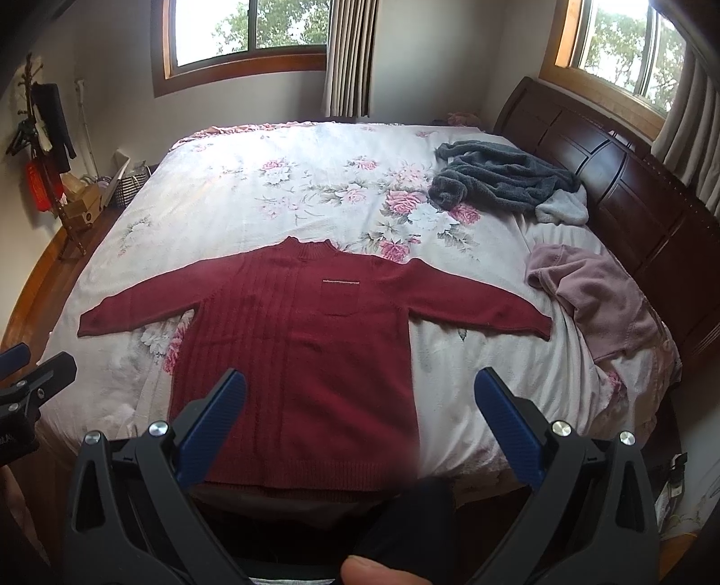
Q1. how far away is the spot at [436, 177] from the camera in this shot
1. 157.4 centimetres
2. 504.3 centimetres
3. 281.7 centimetres
4. 87.9 centimetres
A1. 4

Q2. Work out which of the spot at [434, 111] and the spot at [416, 169] is closer to the camera.
1. the spot at [416, 169]
2. the spot at [434, 111]
A2. 1

Q3. I need to know which is nearer the camera, the spot at [459, 352] or the spot at [424, 514].
1. the spot at [424, 514]
2. the spot at [459, 352]
A3. 1

